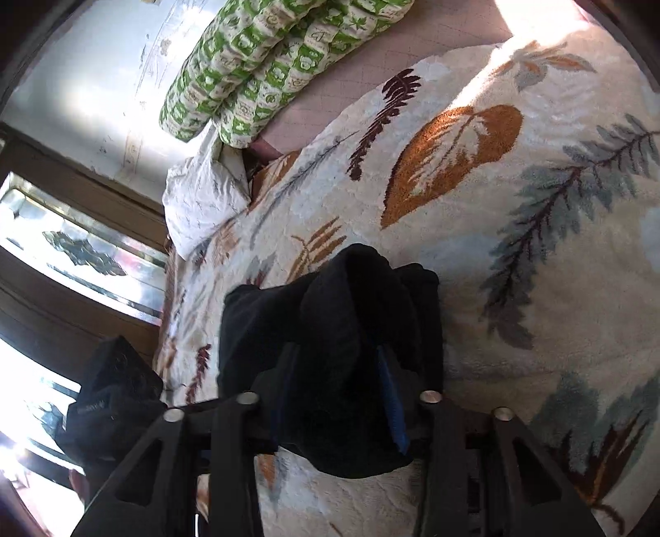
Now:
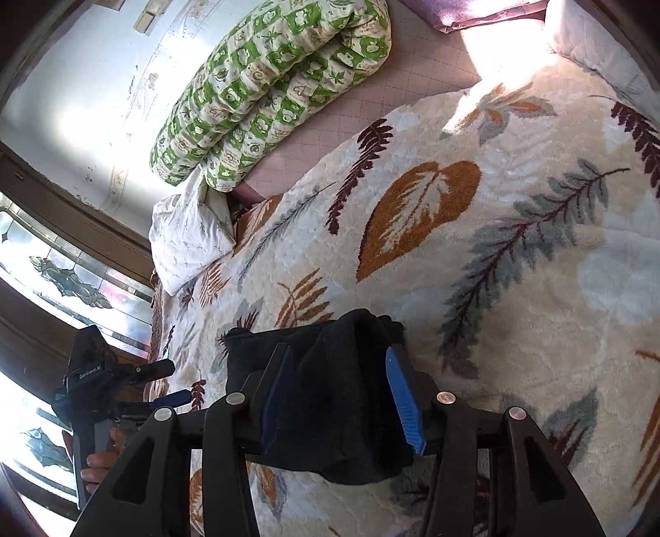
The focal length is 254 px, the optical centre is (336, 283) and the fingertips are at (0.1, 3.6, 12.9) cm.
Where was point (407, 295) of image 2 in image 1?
[443, 243]
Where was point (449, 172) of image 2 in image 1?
[486, 115]
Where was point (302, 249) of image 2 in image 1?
[320, 199]
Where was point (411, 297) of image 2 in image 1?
[448, 245]
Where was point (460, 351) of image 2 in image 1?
[510, 313]
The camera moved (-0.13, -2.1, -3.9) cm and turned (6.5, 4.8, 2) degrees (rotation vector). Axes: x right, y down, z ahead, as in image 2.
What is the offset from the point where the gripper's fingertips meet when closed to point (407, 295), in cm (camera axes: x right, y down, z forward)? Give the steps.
Match in image 1: (443, 243)
Lens distortion: too large to triangulate
Depth by eye: about 20.6 cm
Right of the camera = (x - centre x) * depth / focal length = (407 - 336) * 20.6 / 254 = 5.8 cm
Down from the camera = (y - centre y) * depth / focal length = (295 - 283) * 20.6 / 254 = 1.0 cm
Offset = (right, down, depth) - fingertips = (5.8, 1.0, 20.6) - (0.1, 3.6, 12.9) = (5.7, -2.6, 7.7) cm
Between the fingers? no
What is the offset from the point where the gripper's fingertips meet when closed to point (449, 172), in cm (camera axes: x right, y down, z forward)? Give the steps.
Match in image 1: (486, 115)
Lens distortion: too large to triangulate
Depth by eye: about 22.6 cm
Right of the camera: about 11.6 cm
Down from the camera: about -11.5 cm
Offset = (right, down, depth) - fingertips = (11.6, -11.5, 22.6) - (0.1, 3.6, 12.9) = (11.5, -15.1, 9.7) cm
Between the fingers? no
